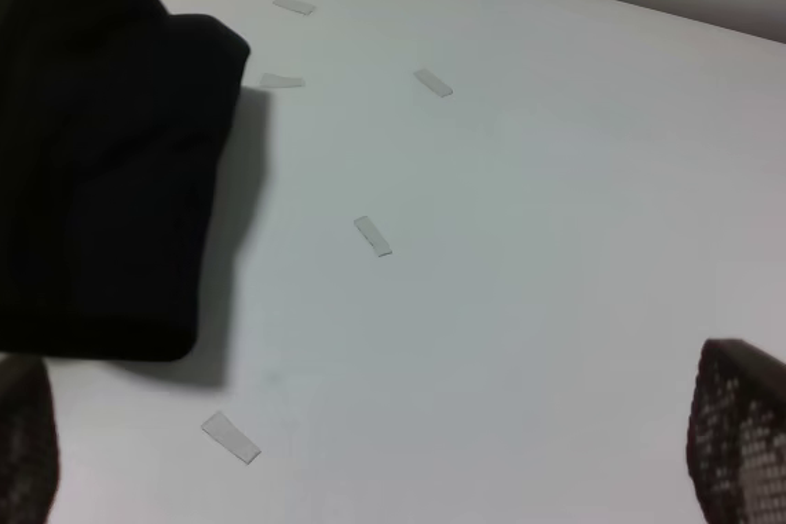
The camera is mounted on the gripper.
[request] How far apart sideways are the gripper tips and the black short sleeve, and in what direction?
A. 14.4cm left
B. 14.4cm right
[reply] A.
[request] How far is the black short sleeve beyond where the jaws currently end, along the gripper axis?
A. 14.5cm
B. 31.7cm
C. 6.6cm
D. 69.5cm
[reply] B.
